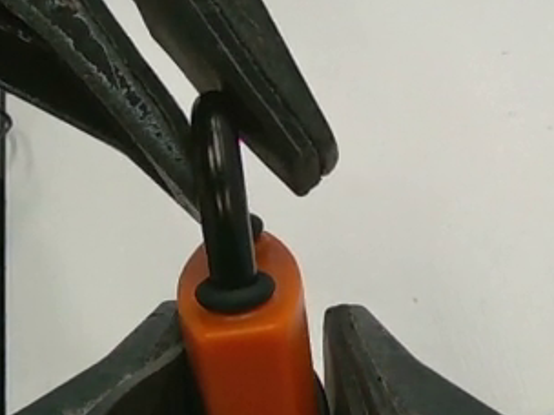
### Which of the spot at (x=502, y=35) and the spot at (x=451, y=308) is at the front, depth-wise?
The spot at (x=451, y=308)

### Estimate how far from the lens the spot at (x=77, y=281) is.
Approximately 548mm

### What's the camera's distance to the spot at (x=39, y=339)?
Approximately 523mm

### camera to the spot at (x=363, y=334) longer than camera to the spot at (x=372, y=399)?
Yes

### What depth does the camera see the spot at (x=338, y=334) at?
Approximately 115mm

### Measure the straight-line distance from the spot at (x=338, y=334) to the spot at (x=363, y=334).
Approximately 4mm

